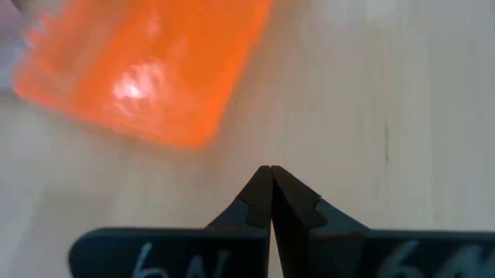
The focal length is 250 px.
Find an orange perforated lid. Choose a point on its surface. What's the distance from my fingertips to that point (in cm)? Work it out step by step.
Where the fingertips would meet: pixel (269, 182), depth: about 10.9 cm
Orange perforated lid: pixel (133, 62), depth: about 19.3 cm
Ahead = object depth - fingertip depth = 19.3 - 10.9 = 8.4 cm
Right of the fingertips: about -9.6 cm
Down from the fingertips: about -7.8 cm
Distance = sqrt(ahead^2 + right^2 + down^2) = sqrt(8.4^2 + (-9.6)^2 + (-7.8)^2) = 15.0 cm
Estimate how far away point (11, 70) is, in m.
0.195
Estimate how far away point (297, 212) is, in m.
0.070
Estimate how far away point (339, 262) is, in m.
0.047
